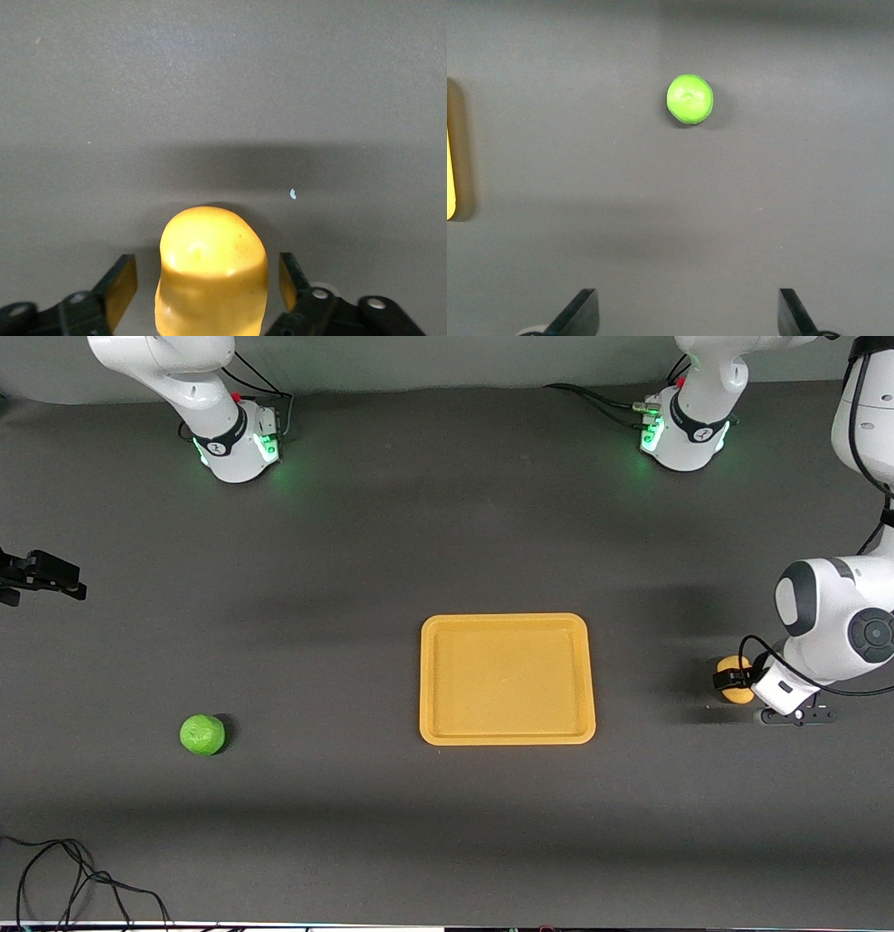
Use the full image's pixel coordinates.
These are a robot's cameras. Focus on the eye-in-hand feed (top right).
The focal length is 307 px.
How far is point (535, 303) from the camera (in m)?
0.624
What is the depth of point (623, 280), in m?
0.607
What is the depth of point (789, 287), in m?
0.603
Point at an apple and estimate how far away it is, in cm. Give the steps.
Position in the image: (690, 99)
Edge pixels: (672, 81), (707, 116)
Apparent size = sqrt((707 - 672)^2 + (116 - 81)^2) = 49 px
Physical size: about 7.6 cm
Distance from the camera = focal length * physical size / apparent size = 307 * 7.6 / 49 = 47.6 cm
